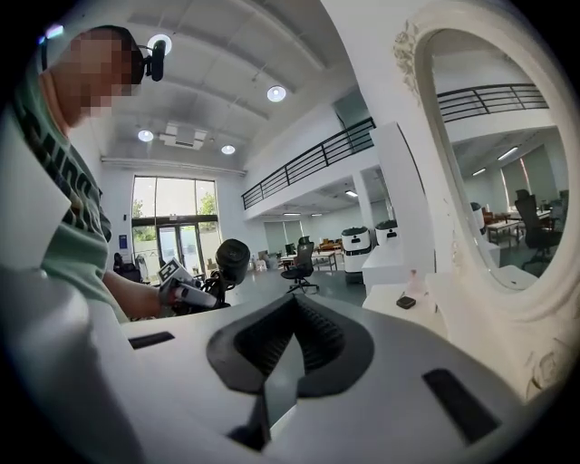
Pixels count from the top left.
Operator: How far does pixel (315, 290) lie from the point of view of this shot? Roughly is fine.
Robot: 257 cm.
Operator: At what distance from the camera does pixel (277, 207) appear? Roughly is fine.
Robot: 517 cm.
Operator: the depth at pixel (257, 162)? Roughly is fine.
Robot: 550 cm.
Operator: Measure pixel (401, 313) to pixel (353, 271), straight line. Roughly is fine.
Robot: 222 cm.
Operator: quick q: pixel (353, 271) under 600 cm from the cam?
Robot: Yes.
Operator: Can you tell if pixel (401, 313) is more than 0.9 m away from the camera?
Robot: No.
